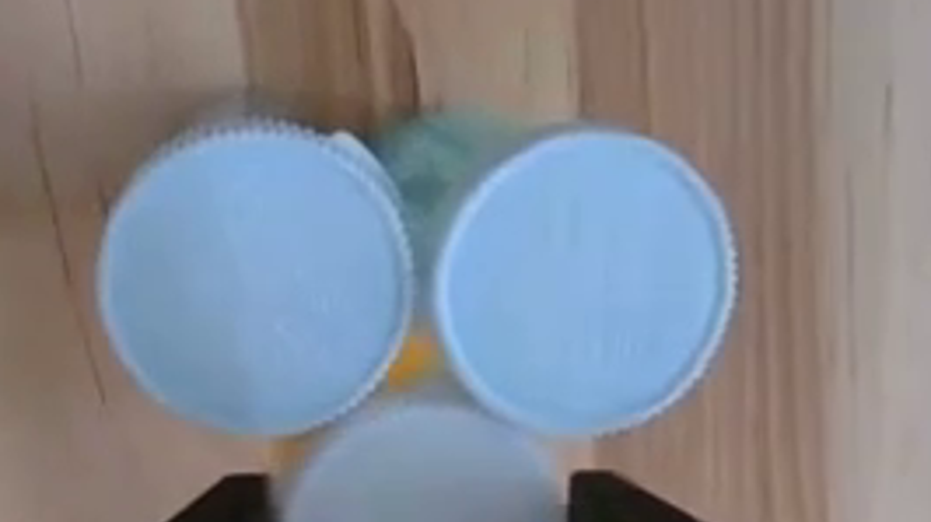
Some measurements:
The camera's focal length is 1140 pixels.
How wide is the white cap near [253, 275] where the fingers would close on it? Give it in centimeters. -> 2.6
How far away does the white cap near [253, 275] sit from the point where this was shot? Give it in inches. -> 3.7
